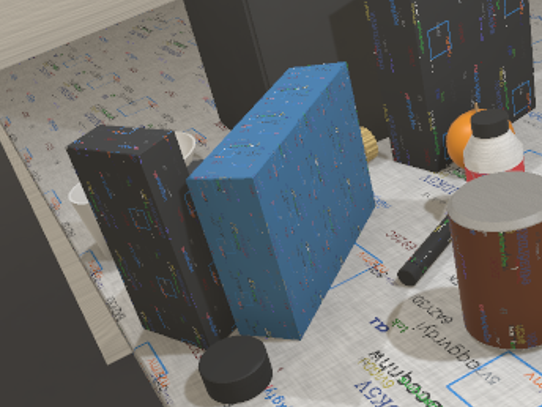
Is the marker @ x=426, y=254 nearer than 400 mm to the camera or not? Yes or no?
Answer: No
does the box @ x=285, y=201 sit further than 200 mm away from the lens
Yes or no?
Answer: Yes
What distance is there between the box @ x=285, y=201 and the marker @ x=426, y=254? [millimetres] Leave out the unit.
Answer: 141
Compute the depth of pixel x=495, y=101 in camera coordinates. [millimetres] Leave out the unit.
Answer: 822
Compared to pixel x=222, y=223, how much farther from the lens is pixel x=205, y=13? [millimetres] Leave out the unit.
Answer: 345
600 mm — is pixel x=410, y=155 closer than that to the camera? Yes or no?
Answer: No
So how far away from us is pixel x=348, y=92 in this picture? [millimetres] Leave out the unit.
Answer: 704
